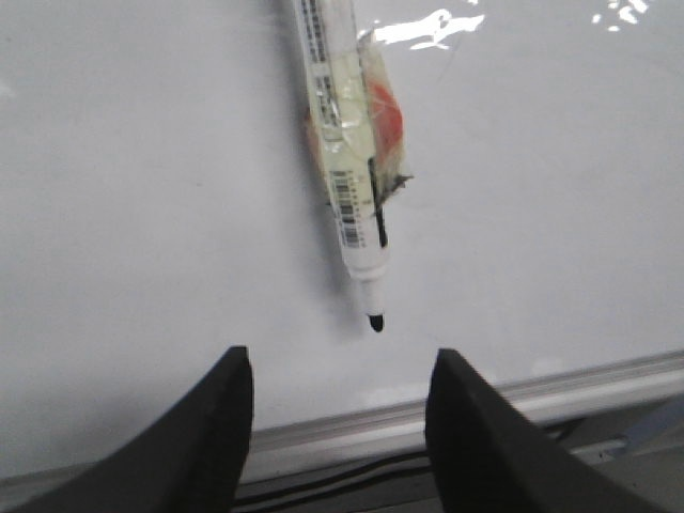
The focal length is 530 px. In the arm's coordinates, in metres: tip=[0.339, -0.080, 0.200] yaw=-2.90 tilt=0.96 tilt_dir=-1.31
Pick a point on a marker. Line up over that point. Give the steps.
Marker: at (336, 86)
Going straight down, the gripper lands at: (336, 475)
Error right in the image: about -0.002 m
Error up in the image: about 0.075 m
Image right, in the arm's axes = (cos(yaw), sin(yaw)) = (cos(-2.90), sin(-2.90)) = (-0.971, -0.239)
Image up, in the arm's axes = (-sin(yaw), cos(yaw)) = (0.239, -0.971)
Move = error right * image right + error up * image up = -0.002 * (-0.971, -0.239) + 0.075 * (0.239, -0.971) = (0.020, -0.072) m
New position = tip + move = (0.339, -0.080) + (0.020, -0.072) = (0.359, -0.152) m
Length of the move = sqrt(0.020^2 + (-0.072)^2) = 0.075 m
Lined up before moving (within 0.02 m)? 0.075 >= 0.02, so no
